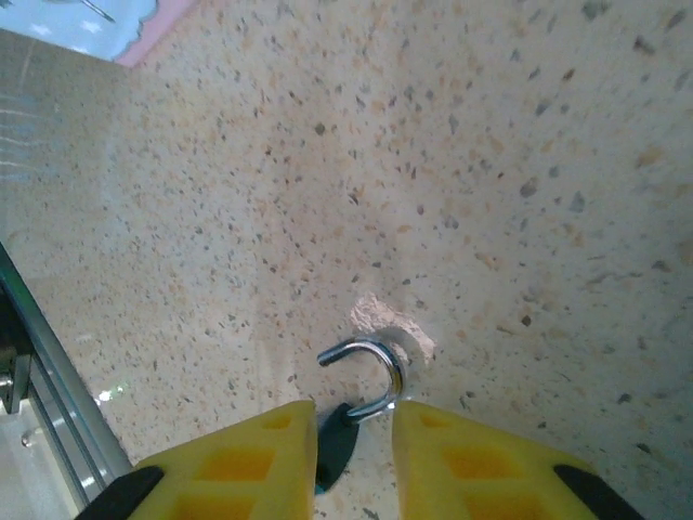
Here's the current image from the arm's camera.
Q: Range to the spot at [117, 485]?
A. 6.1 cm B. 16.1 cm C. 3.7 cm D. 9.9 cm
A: A
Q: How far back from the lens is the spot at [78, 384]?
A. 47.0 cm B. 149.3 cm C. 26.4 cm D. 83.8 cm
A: C
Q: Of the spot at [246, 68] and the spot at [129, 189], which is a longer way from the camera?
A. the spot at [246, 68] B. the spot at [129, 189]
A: B
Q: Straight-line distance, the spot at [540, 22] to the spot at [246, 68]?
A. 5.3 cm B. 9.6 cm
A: B
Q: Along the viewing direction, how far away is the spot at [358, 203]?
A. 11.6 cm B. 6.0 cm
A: A
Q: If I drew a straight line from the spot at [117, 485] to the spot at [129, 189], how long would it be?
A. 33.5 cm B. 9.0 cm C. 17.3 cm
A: C
